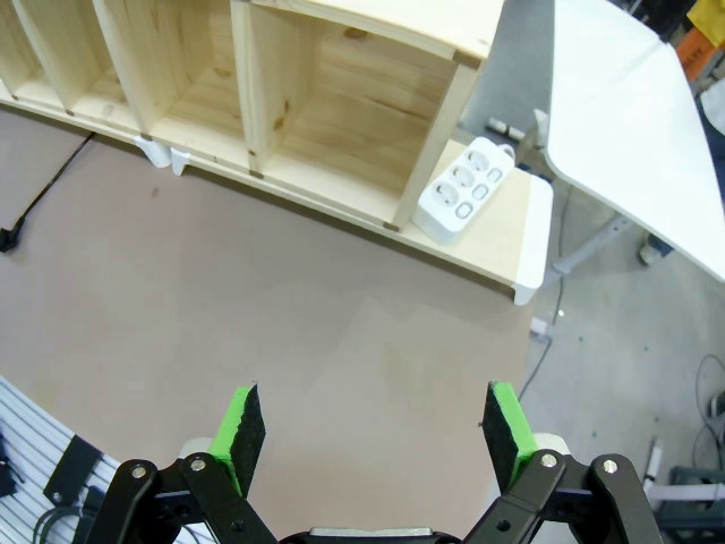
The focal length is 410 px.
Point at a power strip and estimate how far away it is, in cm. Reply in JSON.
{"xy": [463, 187], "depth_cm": 52.8}
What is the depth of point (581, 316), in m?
1.64
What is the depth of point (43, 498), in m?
0.47
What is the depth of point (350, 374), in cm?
50.5
